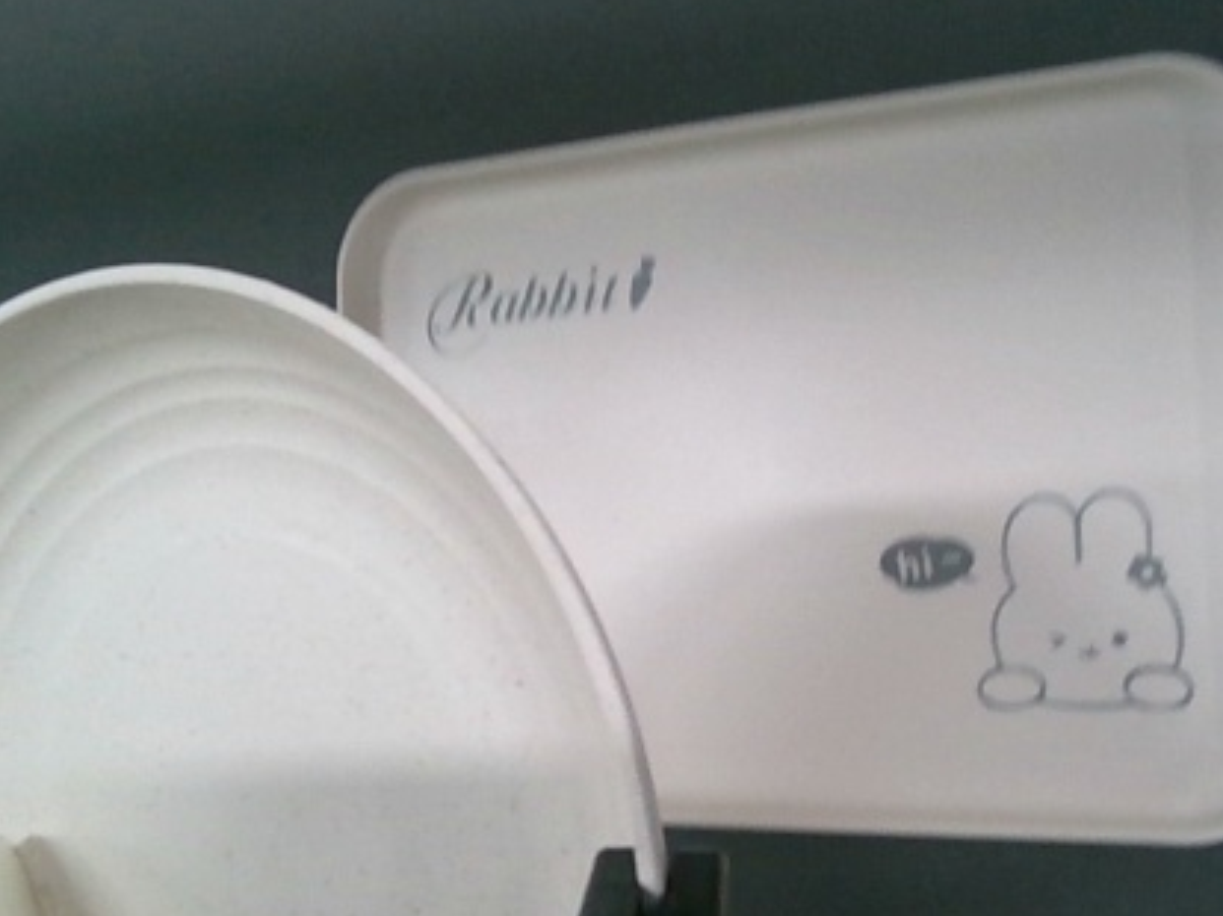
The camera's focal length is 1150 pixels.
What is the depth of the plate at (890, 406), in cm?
36.5
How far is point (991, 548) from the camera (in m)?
0.34
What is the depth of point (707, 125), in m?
0.38
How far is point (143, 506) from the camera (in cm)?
19.3
